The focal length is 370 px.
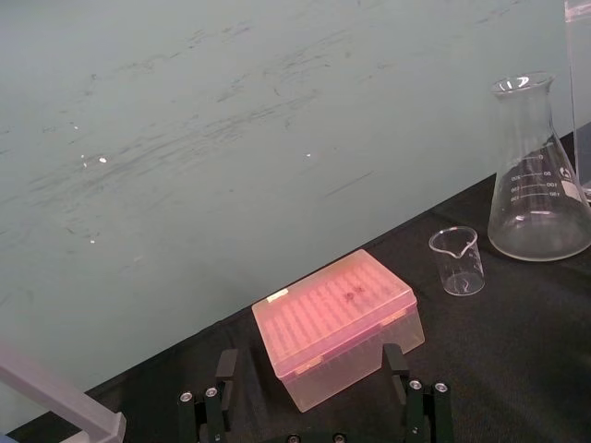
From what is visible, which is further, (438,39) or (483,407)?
(438,39)

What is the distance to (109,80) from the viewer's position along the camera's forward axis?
51.7 centimetres

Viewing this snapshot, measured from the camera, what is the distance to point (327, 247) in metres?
0.70

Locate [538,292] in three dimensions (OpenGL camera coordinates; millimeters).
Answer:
(187, -55, -284)

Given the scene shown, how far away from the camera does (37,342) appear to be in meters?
0.59

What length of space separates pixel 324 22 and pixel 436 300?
479 mm

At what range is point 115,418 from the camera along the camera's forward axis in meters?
0.33

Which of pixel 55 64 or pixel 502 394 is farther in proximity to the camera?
pixel 55 64

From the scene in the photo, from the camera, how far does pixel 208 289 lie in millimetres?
651

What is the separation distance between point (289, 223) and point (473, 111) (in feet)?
1.41

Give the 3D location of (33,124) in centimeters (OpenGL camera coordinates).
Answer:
(-36.9, 13.6, -50.5)

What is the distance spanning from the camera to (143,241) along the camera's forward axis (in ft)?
1.95

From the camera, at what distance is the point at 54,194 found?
21.10 inches

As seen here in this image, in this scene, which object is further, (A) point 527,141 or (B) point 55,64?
(B) point 55,64

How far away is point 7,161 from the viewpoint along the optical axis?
507 mm

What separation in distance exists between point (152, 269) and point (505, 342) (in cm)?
52.7

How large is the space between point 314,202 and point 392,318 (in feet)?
1.36

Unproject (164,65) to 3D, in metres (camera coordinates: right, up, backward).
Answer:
(-0.196, 0.229, -0.534)

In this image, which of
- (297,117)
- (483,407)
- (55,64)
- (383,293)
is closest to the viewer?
(483,407)

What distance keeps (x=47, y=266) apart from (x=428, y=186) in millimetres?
685

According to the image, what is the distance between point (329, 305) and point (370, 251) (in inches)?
5.80

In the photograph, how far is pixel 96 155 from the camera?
0.54 meters

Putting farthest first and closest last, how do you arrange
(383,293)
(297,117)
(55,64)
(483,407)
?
(297,117), (55,64), (383,293), (483,407)
